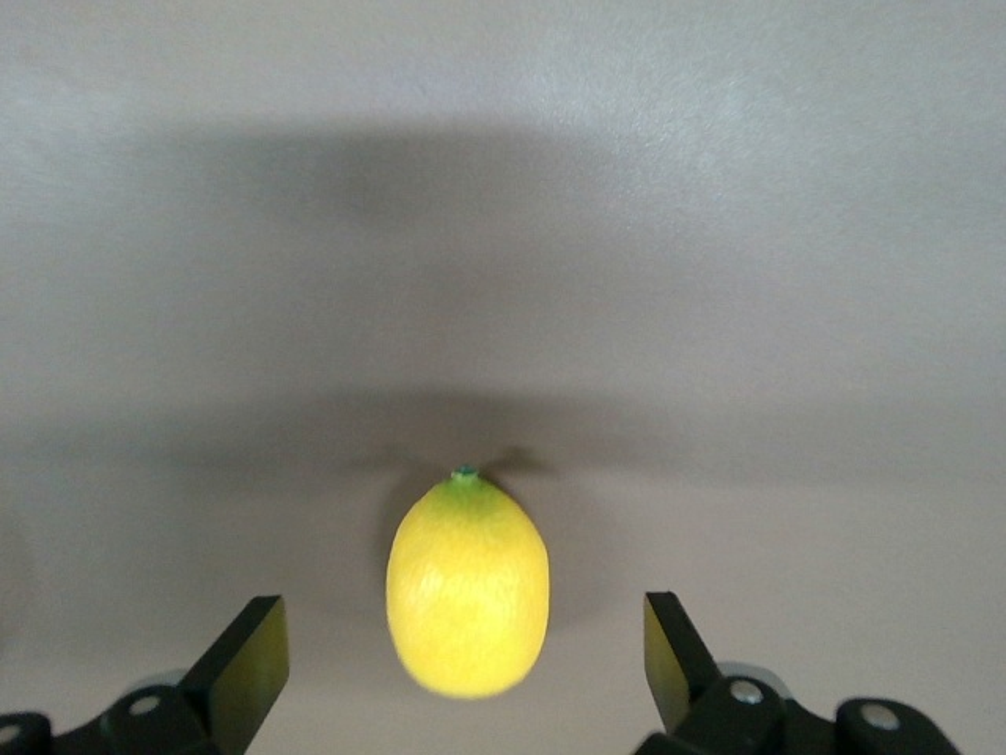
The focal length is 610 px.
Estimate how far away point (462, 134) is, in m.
0.20
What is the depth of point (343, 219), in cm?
21.6
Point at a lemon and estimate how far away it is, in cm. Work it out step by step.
Location: (466, 596)
Edge pixels: (467, 467), (467, 697)
Size in the image = 697 - 467 = 230 px
True size ~ 8.4 cm
Depth = focal length * true size / size in the image = 610 * 8.4 / 230 = 22.3 cm
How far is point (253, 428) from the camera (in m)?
0.24
